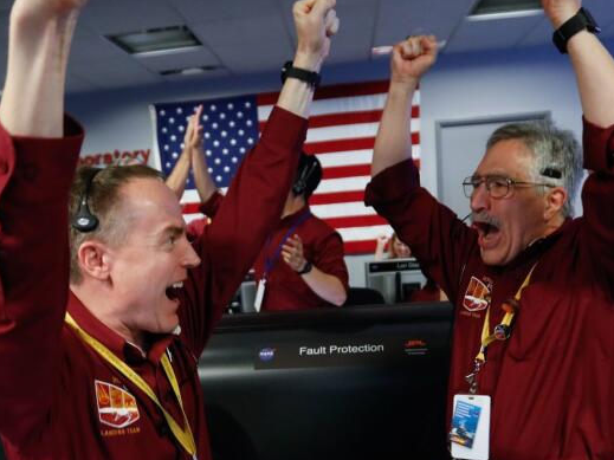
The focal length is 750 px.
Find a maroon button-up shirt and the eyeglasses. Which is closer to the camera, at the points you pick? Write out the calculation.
Maroon button-up shirt: pixel (77, 393), depth ≈ 95.2 cm
Eyeglasses: pixel (497, 185), depth ≈ 115.2 cm
Comparison: 95.2 < 115.2
Closer to the camera: maroon button-up shirt
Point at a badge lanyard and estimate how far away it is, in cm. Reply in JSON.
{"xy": [152, 394], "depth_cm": 102.3}
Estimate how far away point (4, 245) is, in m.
0.700
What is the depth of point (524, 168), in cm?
113.8
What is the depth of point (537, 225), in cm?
117.4
